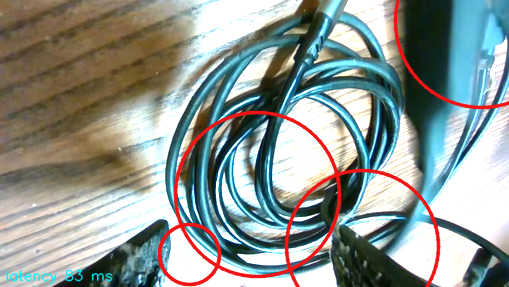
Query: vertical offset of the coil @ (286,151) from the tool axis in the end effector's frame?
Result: Estimate: 1.5 cm up.
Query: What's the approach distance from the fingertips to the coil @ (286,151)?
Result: About 3.8 cm.
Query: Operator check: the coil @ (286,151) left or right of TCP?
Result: Going by the photo, right.
